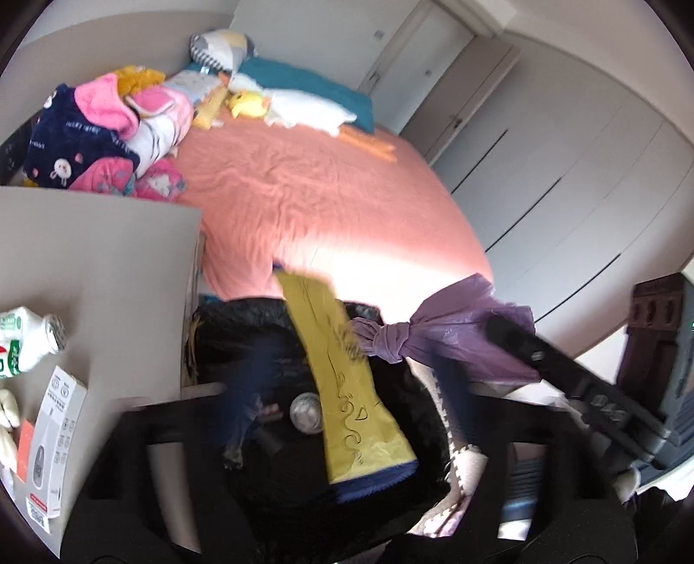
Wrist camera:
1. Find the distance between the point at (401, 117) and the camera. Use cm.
About 372.7cm
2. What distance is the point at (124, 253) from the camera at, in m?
About 0.213m
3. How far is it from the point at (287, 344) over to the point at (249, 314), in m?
About 0.121m
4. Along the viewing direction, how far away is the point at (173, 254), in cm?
About 24.9cm
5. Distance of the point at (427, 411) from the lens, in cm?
About 37.9cm
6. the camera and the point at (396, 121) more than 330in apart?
No
